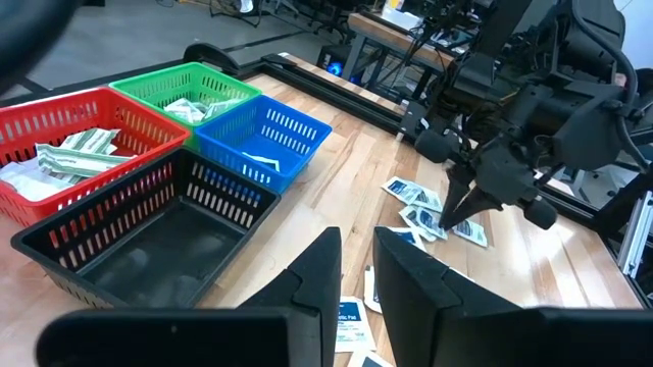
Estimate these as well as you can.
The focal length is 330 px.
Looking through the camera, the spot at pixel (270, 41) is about 144.1 inches away.
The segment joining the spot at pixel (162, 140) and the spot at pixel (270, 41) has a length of 145.7 inches.
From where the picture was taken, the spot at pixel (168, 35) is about 113.8 inches away.
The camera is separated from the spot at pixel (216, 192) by 12.5 inches.
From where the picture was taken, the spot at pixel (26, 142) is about 11.4 inches away.
